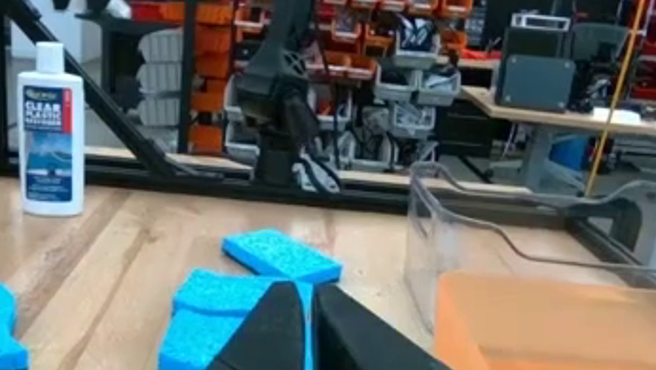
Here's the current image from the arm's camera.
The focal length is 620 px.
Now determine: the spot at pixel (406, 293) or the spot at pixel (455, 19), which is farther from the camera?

The spot at pixel (455, 19).

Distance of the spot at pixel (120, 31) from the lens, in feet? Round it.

Approximately 7 feet.

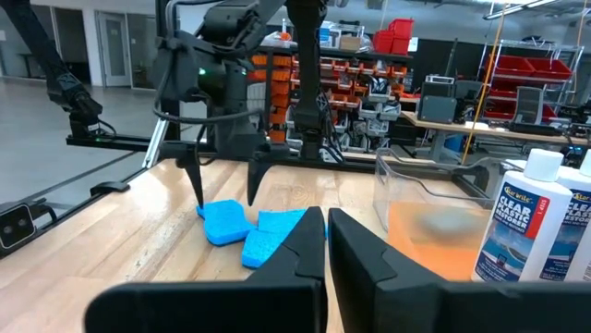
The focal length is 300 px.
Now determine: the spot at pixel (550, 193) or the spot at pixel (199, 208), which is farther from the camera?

The spot at pixel (199, 208).

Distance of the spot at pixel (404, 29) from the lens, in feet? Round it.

Approximately 6 feet.

